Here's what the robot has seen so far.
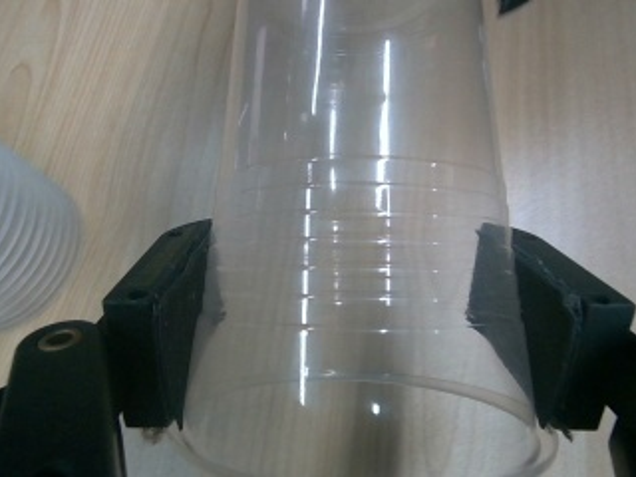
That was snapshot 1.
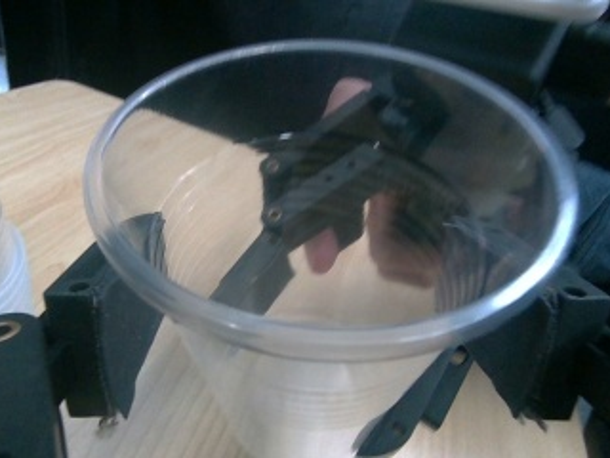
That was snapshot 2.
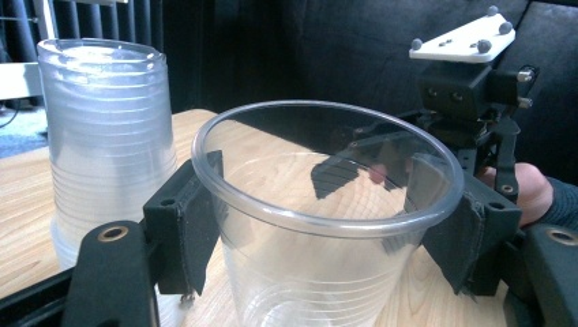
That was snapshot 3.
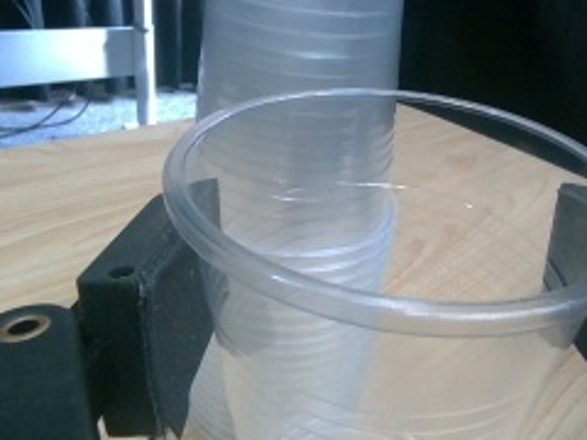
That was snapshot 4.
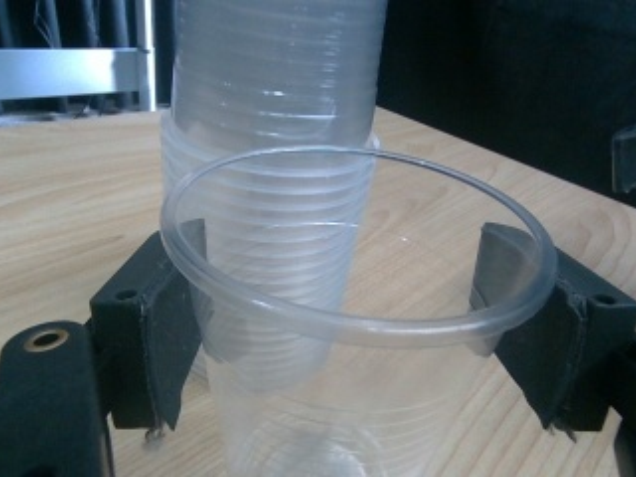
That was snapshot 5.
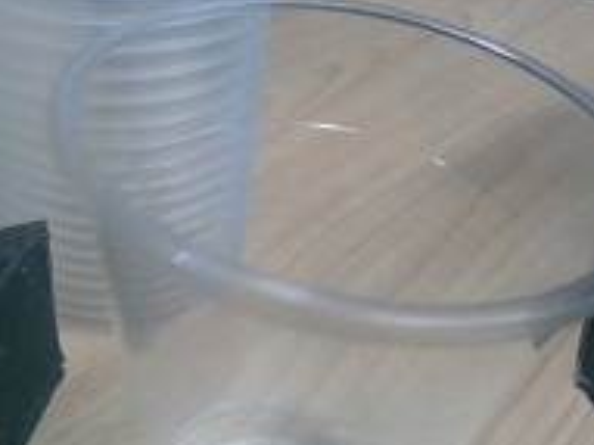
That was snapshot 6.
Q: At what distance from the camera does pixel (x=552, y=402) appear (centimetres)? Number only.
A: 17.1
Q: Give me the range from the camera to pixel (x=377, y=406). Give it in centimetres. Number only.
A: 6.8
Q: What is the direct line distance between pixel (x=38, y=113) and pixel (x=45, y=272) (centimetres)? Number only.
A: 5.4
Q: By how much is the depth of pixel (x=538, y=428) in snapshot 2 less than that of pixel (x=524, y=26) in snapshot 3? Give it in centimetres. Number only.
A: 46.4
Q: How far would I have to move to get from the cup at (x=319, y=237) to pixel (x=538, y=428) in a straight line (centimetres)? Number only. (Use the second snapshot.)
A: 21.9
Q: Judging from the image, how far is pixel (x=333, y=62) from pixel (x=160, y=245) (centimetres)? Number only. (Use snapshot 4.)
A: 7.2
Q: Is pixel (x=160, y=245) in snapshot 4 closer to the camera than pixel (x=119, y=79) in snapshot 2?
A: Yes
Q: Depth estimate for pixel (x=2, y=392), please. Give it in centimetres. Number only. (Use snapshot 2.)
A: 5.1
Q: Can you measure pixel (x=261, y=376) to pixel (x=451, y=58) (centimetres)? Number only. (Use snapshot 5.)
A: 137.1
